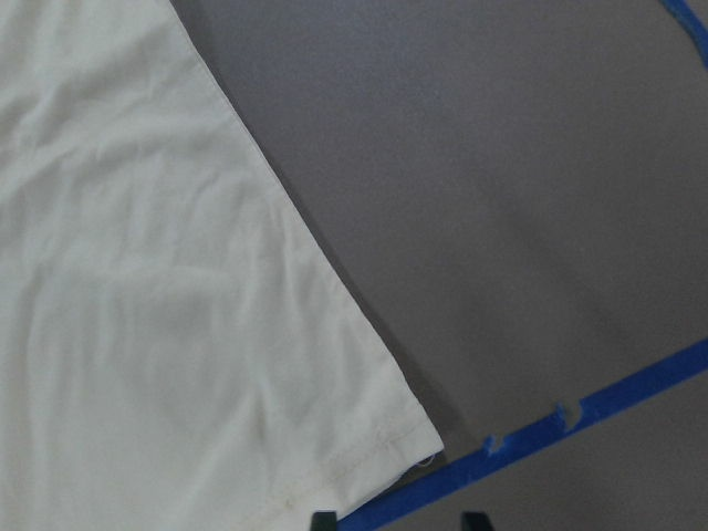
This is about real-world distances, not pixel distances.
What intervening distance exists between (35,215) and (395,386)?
191 millimetres

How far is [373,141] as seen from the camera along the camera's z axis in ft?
0.751

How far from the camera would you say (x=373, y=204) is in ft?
0.734

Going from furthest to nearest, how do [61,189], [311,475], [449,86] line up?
[61,189], [449,86], [311,475]

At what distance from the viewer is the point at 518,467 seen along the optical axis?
195mm

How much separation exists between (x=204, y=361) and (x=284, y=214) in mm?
73

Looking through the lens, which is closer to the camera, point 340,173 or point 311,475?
point 311,475

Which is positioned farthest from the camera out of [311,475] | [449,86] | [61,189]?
[61,189]

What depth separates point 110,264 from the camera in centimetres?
23.7

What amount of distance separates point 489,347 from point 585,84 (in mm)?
119

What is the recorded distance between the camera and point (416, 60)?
0.763ft

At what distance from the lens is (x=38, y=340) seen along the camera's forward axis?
23.6 cm

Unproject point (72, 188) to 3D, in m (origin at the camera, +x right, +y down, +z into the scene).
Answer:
(-0.137, -0.036, 0.247)

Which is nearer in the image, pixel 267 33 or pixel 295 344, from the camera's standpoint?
pixel 295 344

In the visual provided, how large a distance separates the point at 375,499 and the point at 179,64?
218mm

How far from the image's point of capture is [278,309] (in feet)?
0.722

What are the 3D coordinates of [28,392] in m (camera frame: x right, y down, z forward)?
(-0.149, 0.058, 0.232)

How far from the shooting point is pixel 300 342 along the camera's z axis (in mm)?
216

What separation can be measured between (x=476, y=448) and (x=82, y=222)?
0.204m

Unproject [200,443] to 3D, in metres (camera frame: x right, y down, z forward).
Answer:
(-0.065, 0.075, 0.215)

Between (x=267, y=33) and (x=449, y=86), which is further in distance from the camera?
(x=267, y=33)

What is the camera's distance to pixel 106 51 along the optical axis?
0.258 m

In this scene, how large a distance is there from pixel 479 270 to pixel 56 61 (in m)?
0.235
